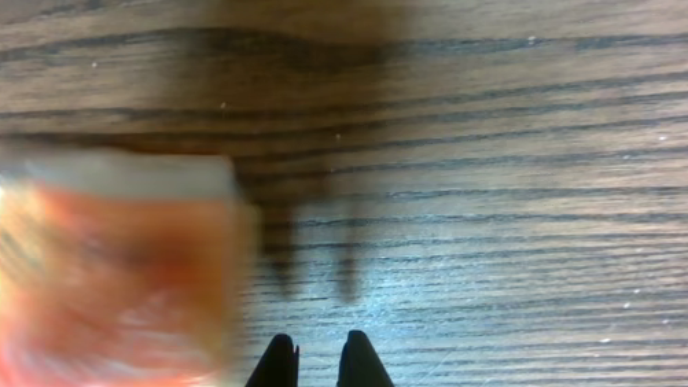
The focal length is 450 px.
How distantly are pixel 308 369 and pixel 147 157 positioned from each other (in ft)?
0.221

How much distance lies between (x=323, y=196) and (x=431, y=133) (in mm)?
26

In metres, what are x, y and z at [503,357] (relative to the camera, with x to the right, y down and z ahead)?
(0.040, 0.041, 0.114)

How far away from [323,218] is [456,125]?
0.033 m

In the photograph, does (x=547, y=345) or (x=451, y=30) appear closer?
(x=451, y=30)

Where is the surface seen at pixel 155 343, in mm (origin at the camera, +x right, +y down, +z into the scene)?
(-46, 37, 105)

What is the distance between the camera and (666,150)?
0.301 feet

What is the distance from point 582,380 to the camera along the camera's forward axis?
4.63 inches

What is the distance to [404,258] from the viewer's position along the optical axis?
102 mm

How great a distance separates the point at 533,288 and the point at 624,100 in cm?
4.4

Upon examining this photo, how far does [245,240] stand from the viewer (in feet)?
0.325

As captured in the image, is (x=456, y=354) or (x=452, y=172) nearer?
(x=452, y=172)

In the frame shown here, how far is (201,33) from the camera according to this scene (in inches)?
3.19

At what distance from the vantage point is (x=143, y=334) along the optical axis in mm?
104

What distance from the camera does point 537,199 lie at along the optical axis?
0.096m

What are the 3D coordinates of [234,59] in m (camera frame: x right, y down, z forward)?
(-0.021, -0.025, 0.083)

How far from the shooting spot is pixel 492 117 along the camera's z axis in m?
0.088

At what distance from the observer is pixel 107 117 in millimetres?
87

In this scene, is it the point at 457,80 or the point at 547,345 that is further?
the point at 547,345

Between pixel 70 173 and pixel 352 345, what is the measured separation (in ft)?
0.224

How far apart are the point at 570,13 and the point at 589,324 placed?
72mm
